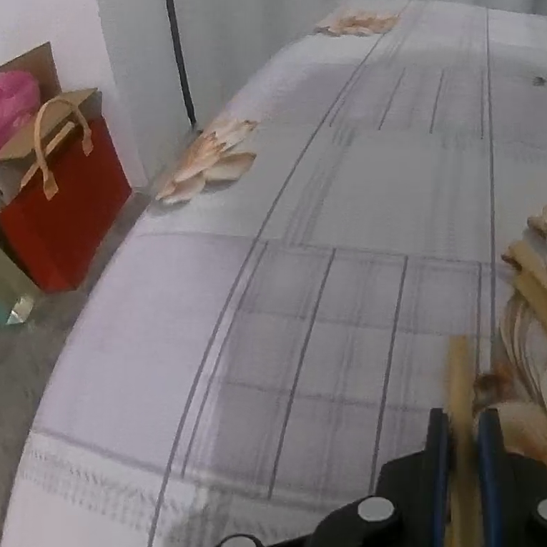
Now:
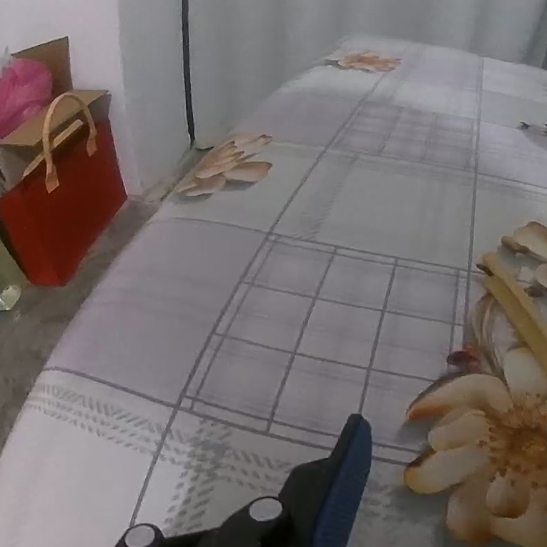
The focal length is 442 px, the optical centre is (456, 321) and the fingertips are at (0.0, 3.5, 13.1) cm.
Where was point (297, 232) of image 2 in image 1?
[289, 236]
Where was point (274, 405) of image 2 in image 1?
[275, 462]
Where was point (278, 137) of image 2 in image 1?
[264, 121]
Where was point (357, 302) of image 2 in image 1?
[363, 319]
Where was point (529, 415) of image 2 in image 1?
out of view
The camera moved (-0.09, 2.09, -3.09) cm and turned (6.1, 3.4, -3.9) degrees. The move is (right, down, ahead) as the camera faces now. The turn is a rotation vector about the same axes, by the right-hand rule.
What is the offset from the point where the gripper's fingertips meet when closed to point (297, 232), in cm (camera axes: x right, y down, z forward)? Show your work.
In image 1: (289, 236)
Lens distortion: significant, but it mostly cancels in the depth
Corrected for the turn = (289, 236) rotated by (-6.1, -3.4, 3.9) degrees = (266, 270)
Disparity in y = 270 - 232 = 38 px
Pixels from centre = 270 - 321 = -51 px
Depth = (focal length * move down - pixels from centre * move ahead) / disparity = (442 * 2.09 - (-51) * (-3.09)) / 38 = (923.78 - 157.59) / 38 = 766.19 / 38 = 20.2 cm
Right of the camera ≈ -7.7 cm
Down from the camera ≈ -4.3 cm
Offset = (right, down, depth) - fingertips = (-7.7, -4.3, 20.2) - (0.0, 3.5, 13.1) = (-7.7, -7.8, 7.1) cm
Between the fingers? no
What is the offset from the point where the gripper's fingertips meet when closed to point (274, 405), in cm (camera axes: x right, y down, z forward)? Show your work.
In image 1: (275, 462)
Lens distortion: significant, but it mostly cancels in the depth
Corrected for the turn = (275, 462) rotated by (-6.1, -3.4, 3.9) degrees = (224, 506)
Disparity in y = 506 - 405 = 101 px
Pixels from centre = 506 - 321 = 185 px
Depth = (focal length * move down - pixels from centre * move ahead) / disparity = (442 * 2.09 - 185 * (-3.09)) / 101 = (923.78 - (-571.65)) / 101 = 1495.43 / 101 = 14.8 cm
Right of the camera ≈ -6.6 cm
Down from the camera ≈ 3.0 cm
Offset = (right, down, depth) - fingertips = (-6.6, 3.0, 14.8) - (0.0, 3.5, 13.1) = (-6.6, -0.5, 1.7) cm
Between the fingers? no
